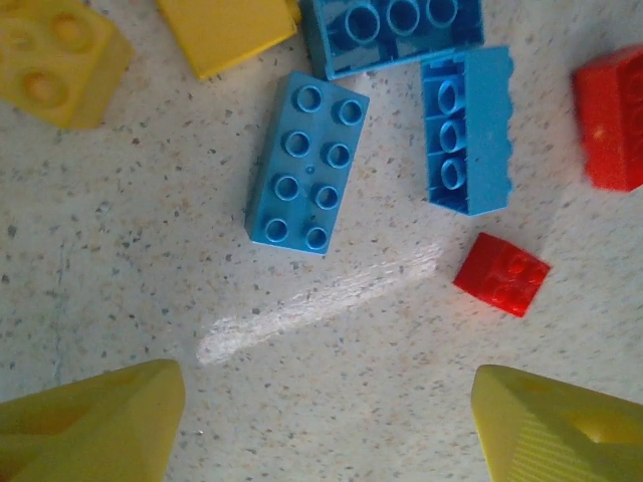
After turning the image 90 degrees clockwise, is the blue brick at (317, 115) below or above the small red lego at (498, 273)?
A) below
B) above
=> B
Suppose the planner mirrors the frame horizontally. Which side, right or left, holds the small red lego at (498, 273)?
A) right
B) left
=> B
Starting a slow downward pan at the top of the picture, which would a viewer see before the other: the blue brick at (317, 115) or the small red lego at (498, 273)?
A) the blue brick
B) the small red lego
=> A
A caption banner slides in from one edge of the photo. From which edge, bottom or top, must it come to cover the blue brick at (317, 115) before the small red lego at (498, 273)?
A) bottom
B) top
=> B
